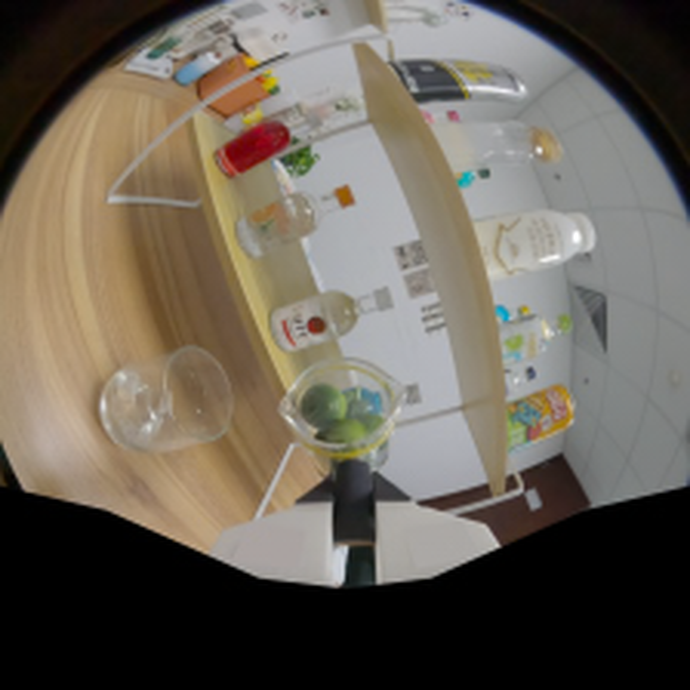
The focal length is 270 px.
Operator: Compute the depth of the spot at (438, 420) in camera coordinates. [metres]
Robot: About 2.277 m.
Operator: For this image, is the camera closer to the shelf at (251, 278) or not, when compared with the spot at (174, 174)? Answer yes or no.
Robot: Yes.
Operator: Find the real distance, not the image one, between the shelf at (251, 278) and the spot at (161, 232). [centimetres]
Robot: About 22.4 cm.
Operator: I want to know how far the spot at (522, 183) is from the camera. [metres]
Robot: About 1.494 m.
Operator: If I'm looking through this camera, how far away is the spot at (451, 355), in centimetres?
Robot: About 206.8 cm.
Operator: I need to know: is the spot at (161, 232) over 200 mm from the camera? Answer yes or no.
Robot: Yes.
